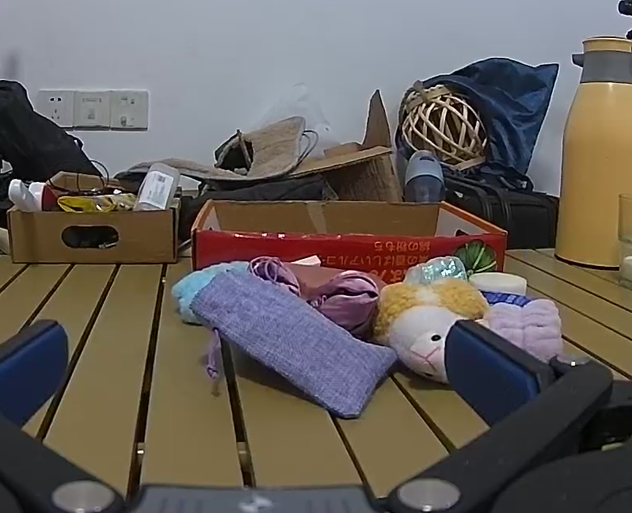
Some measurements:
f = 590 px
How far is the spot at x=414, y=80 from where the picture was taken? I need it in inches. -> Its depth is about 53.1 in.
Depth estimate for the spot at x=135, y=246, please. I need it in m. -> I'd say 0.714 m.
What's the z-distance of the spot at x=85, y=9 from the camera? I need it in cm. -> Its depth is about 116.6 cm.
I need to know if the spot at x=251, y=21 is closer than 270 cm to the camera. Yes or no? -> yes
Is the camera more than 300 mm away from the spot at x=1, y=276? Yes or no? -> yes
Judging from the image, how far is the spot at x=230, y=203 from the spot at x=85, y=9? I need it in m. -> approx 0.724 m
